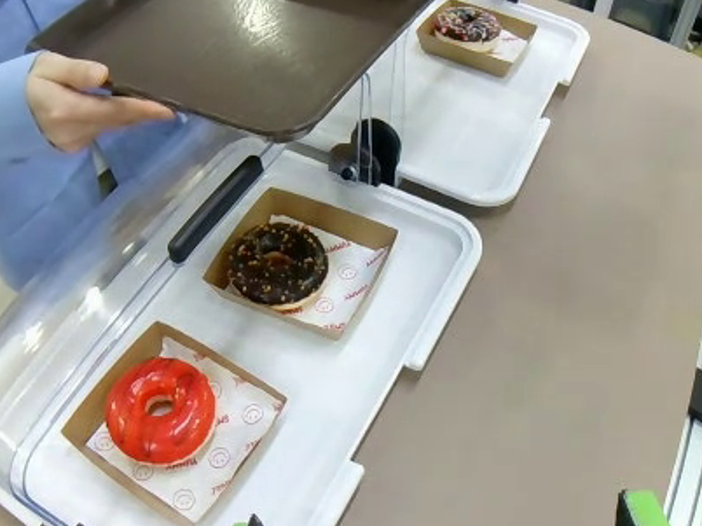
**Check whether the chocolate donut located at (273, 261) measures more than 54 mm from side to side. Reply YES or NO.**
YES

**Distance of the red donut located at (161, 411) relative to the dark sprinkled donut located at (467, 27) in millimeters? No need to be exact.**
Somewhere around 648 mm.

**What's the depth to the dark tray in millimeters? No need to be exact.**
478 mm or so.

